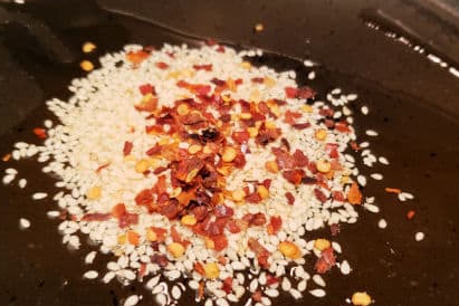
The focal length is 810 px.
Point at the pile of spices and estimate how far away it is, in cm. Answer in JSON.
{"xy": [204, 180], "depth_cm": 19.8}
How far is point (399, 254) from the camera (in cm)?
19.8
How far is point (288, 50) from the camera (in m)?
0.24
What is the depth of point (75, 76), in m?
0.23
